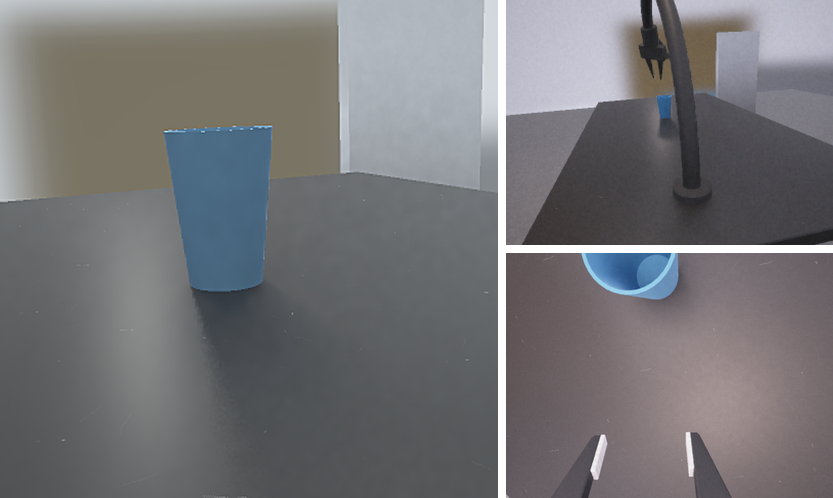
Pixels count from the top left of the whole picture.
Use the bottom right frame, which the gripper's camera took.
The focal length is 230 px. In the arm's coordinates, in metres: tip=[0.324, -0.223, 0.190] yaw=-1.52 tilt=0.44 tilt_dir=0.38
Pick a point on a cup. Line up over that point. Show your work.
Cup: at (634, 272)
Where the gripper would land: (686, 366)
Gap right in the image ~ -0.056 m
Gap up in the image ~ 0.110 m
Image right, in the arm's axes = (cos(yaw), sin(yaw)) = (cos(-1.52), sin(-1.52)) = (0.051, -0.999)
Image up, in the arm's axes = (-sin(yaw), cos(yaw)) = (0.999, 0.051)
Move = gap right * image right + gap up * image up = -0.056 * (0.051, -0.999) + 0.110 * (0.999, 0.051) = (0.107, 0.062) m
New position = tip + move = (0.324, -0.223) + (0.107, 0.062) = (0.431, -0.161) m
Length of the move = sqrt(0.107**2 + 0.062**2) = 0.124 m
Lined up before moving (within 0.02 m)? 0.124 >= 0.02, so no
